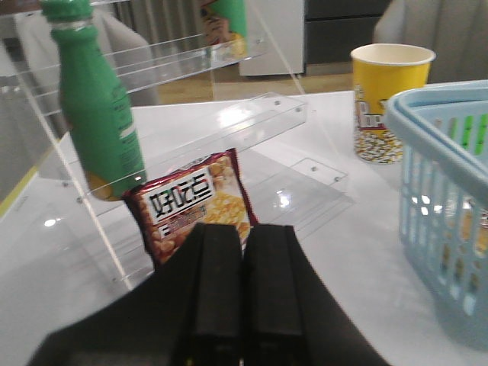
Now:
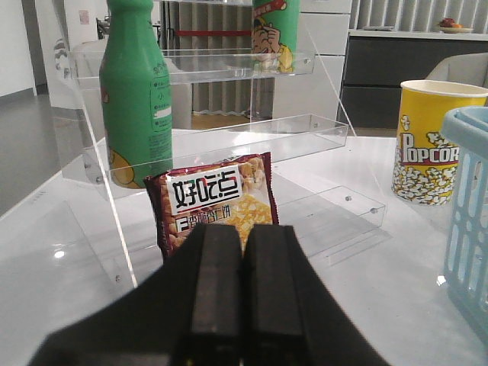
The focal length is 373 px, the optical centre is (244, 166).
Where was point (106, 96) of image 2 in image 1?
[72, 124]
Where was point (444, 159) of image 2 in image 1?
hidden
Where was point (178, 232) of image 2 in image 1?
[162, 237]
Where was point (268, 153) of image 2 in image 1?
[234, 149]
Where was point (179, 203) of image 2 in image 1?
[158, 213]
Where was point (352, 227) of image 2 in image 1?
[320, 196]
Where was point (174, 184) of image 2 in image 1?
[150, 198]
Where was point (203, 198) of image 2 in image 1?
[180, 204]
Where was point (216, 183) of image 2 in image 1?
[189, 188]
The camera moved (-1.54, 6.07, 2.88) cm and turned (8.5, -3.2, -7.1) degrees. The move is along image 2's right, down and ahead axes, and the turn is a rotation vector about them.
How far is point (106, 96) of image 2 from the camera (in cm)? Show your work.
In image 1: (72, 124)
Lens distortion: small
Without the rotation = (72, 124) rotated by (-8.5, 3.2, 7.1) degrees = (101, 161)
Disparity in y = 161 − 96 = 65 px
Pixels from centre = 161 − 166 = -5 px
Depth = (focal length × move down − pixels from centre × move ahead) / disparity = (373 × 6.07 − (-5) × 2.88) / 65 = (2264.11 − (-14.4)) / 65 = 2278.51 / 65 = 35.1 cm
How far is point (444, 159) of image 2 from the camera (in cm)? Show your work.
In image 1: hidden, so can't triangulate
Depth by eye ≈ 55.0 cm
